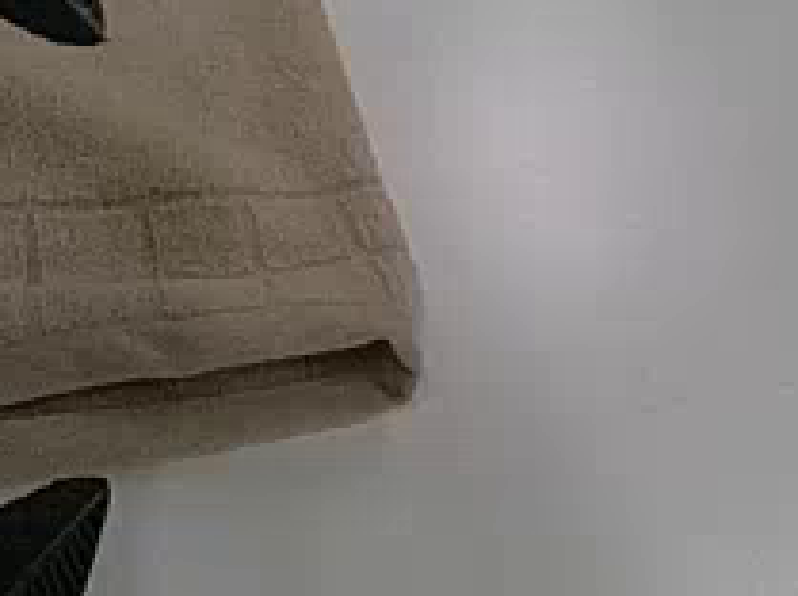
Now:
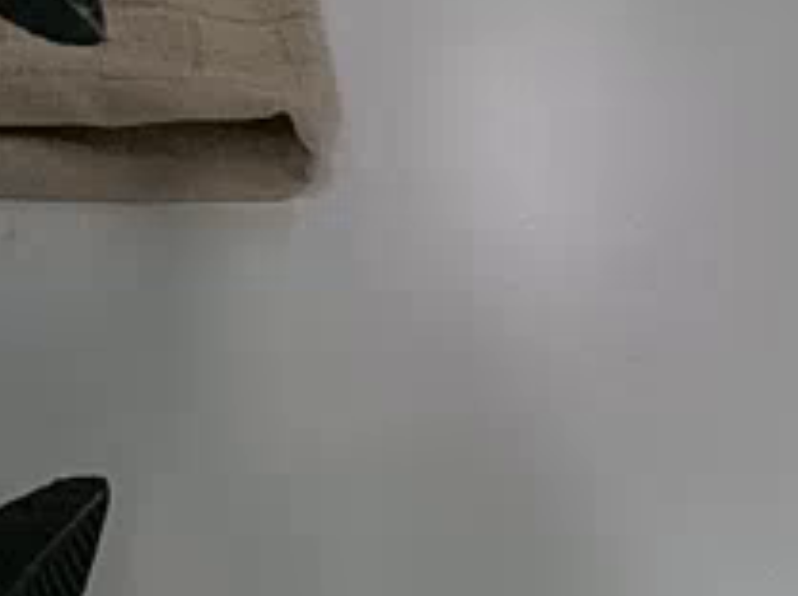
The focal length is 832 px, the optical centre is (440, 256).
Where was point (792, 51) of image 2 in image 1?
out of view
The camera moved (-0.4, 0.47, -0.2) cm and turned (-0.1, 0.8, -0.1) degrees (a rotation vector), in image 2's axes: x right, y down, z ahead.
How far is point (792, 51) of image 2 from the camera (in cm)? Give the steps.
Match in image 1: out of view, so can't triangulate
Estimated depth ~ 42.3 cm
